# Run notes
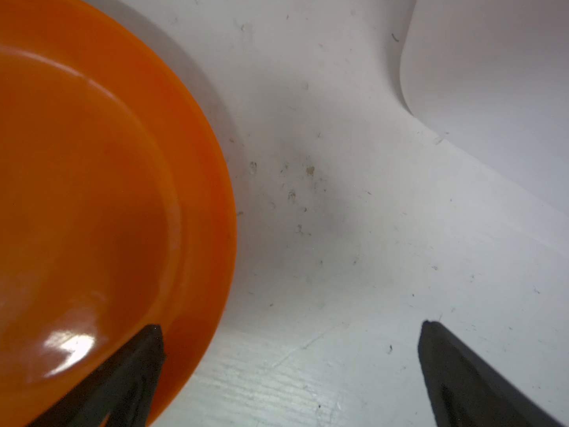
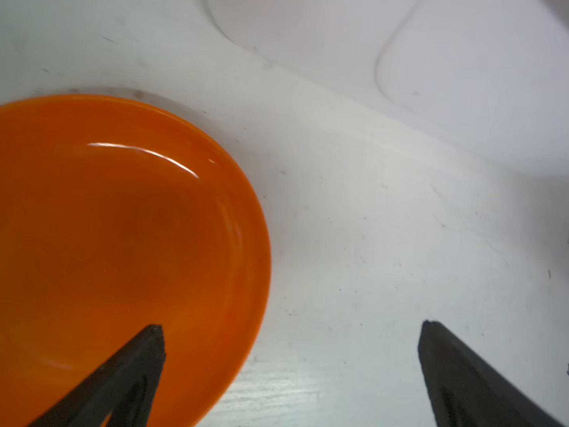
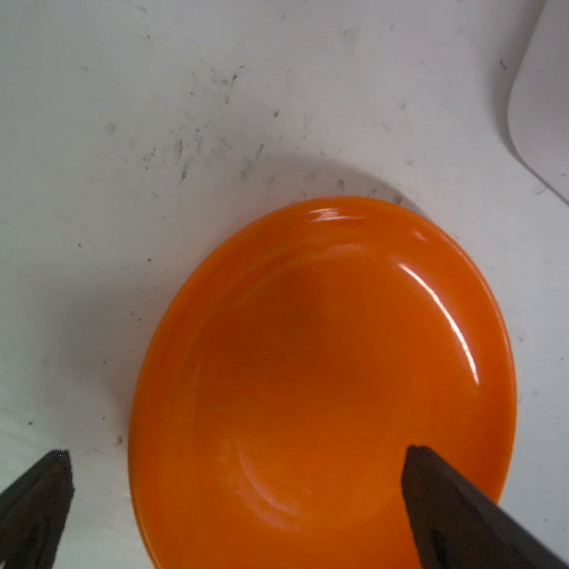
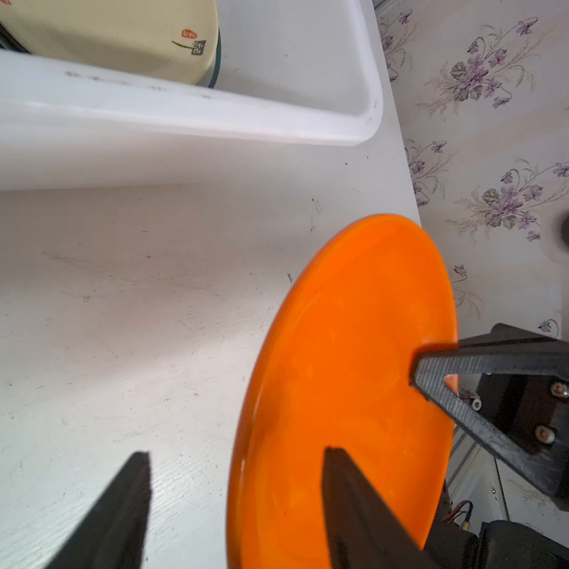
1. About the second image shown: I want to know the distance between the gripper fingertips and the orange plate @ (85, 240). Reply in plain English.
Distance from the claw tips to the orange plate @ (85, 240) is estimated at 11 centimetres.
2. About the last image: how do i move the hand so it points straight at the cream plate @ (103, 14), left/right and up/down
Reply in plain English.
The lateral and vertical move bringing the gripper in line with the cream plate @ (103, 14) is 9 centimetres to the left and 13 centimetres up.
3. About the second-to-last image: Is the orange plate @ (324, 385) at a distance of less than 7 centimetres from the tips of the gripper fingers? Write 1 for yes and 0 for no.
1
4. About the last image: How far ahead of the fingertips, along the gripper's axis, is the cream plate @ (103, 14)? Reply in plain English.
Ignoring sideways offset, the cream plate @ (103, 14) is ahead of the fingertips along the tool axis by 22 centimetres.
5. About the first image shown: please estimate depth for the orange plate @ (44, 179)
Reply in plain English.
The distance between the lens and the orange plate @ (44, 179) is 9 centimetres.
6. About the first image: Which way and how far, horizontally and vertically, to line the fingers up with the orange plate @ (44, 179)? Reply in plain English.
For a straight-on approach to the orange plate @ (44, 179), shift the end effector 8 centimetres to the left and 5 centimetres up.
